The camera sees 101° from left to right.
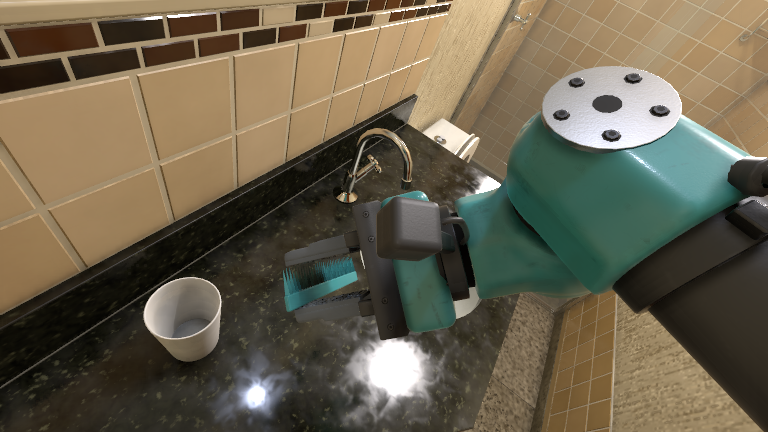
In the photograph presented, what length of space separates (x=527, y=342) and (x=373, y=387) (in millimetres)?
1473

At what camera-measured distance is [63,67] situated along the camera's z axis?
9.31 inches

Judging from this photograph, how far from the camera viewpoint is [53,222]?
0.299 metres

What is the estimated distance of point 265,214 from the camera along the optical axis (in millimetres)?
589

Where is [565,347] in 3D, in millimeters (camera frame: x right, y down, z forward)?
(876, 635, 1542)

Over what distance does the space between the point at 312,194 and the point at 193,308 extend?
30.9 cm

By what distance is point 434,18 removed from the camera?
71.3 cm

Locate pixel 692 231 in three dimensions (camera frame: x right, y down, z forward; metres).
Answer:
(0.107, 0.005, 0.111)

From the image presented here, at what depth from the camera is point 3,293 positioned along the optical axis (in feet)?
0.980

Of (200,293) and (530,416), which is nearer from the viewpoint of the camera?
(200,293)

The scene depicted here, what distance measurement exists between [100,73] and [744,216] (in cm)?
39.4

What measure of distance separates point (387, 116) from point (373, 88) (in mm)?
131

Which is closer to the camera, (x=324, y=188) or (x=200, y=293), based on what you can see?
(x=200, y=293)

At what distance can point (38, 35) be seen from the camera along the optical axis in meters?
0.216

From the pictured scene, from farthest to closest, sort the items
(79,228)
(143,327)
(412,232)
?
(143,327), (79,228), (412,232)

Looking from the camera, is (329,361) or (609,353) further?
(609,353)

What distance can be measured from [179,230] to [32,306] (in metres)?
0.150

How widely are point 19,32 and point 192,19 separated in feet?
0.394

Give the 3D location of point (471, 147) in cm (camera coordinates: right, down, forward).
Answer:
(31.6, -24.8, 115.5)

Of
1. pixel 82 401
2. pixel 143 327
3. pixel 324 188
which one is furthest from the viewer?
pixel 324 188

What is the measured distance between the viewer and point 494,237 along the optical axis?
19.7 cm

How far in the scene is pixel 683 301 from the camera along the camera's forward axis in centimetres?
11.5

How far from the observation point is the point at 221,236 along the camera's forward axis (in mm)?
514
